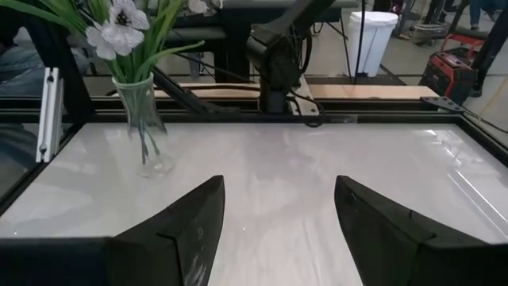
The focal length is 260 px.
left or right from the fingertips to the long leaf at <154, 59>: left
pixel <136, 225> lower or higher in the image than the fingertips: lower
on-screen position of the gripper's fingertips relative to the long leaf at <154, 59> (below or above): below
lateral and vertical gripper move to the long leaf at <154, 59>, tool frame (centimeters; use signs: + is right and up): -12.0, 4.5
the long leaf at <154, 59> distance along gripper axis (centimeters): 18.7
